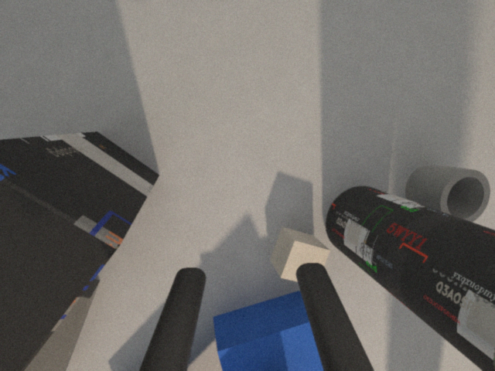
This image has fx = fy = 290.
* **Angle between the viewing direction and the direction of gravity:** 16°
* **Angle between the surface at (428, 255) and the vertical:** 0°
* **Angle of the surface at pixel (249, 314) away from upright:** 0°
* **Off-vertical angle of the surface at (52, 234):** 90°
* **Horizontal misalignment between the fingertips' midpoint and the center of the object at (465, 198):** 15.9 cm
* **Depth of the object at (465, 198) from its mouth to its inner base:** 3.3 cm
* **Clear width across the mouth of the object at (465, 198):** 2.9 cm
